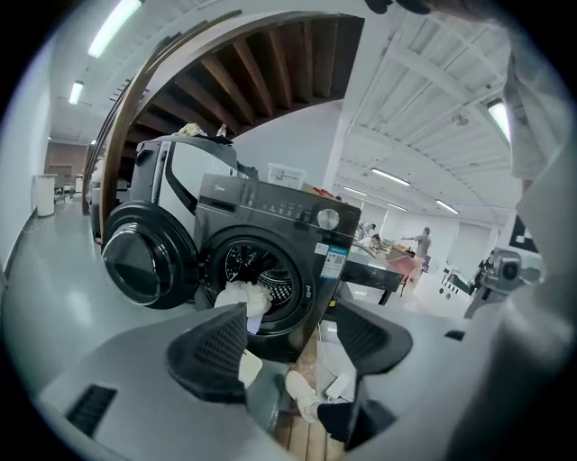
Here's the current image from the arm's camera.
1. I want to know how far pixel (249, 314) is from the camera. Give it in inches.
20.4
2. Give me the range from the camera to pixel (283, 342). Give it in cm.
52.9
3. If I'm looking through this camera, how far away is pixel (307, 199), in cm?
40.3
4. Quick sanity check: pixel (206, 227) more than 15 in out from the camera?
yes
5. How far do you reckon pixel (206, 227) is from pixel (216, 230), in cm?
5.0
